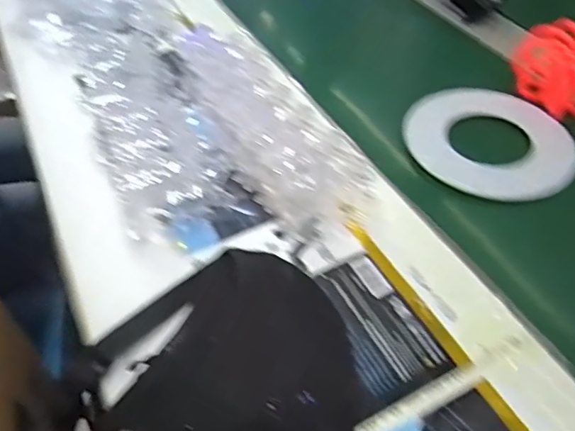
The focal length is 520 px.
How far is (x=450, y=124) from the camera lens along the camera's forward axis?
2.157ft

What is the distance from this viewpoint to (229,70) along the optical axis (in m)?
0.558

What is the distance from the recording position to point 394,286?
486 millimetres

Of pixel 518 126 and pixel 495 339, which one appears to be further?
pixel 518 126

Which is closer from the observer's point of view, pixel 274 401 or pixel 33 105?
pixel 274 401

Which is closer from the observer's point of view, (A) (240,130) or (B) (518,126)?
(A) (240,130)

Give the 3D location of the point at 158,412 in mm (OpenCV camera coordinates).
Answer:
(-93, 142, 378)

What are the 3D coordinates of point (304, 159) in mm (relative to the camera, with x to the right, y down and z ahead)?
(16, -53, 490)

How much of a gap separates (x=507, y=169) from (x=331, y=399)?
36.6 centimetres

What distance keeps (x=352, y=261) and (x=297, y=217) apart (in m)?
0.071

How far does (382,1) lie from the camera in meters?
0.988

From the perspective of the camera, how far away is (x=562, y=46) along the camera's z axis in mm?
679

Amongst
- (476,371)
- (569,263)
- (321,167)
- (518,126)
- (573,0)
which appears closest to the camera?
(476,371)

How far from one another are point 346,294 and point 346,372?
0.090 m

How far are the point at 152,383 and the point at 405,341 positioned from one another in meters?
0.210

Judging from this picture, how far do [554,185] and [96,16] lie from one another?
2.188ft

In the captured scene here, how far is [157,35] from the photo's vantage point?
78.0 cm

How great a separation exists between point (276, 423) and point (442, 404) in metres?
0.135

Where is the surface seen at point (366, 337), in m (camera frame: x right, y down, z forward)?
(0.068, 0.105, 0.450)

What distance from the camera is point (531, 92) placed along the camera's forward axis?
2.229ft

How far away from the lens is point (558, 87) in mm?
660

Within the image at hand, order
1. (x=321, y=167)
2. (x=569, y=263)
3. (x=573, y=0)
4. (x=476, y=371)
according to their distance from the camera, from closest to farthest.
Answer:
(x=476, y=371), (x=321, y=167), (x=569, y=263), (x=573, y=0)

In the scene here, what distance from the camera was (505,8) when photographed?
100.3 cm
